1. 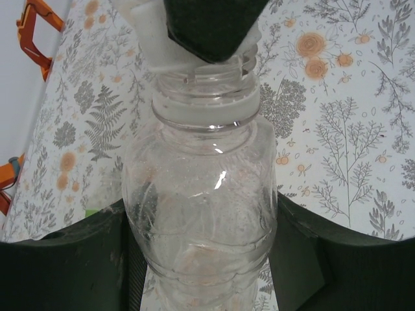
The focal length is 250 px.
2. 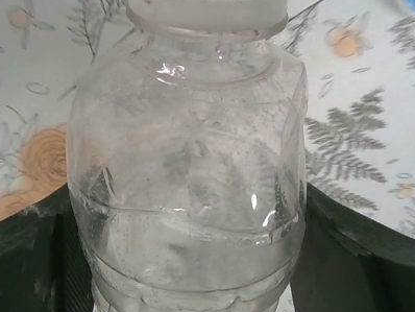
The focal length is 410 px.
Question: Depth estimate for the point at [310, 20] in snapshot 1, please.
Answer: 15.1 inches

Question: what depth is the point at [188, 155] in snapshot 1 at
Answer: 3.2 inches

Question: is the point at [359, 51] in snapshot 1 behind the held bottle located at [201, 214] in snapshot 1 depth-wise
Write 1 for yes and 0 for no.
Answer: 1

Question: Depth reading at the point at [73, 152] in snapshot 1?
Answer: 20.0 inches

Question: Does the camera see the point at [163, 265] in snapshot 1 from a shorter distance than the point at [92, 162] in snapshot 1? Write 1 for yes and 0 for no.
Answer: 1

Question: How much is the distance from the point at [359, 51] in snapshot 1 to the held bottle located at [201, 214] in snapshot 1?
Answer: 15.0 inches

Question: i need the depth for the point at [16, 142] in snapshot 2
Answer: 8.1 inches

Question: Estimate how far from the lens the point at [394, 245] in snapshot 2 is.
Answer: 3.2 inches

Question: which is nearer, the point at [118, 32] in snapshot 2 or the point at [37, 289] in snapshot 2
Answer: the point at [37, 289] in snapshot 2

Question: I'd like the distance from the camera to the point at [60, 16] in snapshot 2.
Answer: 6.9 inches

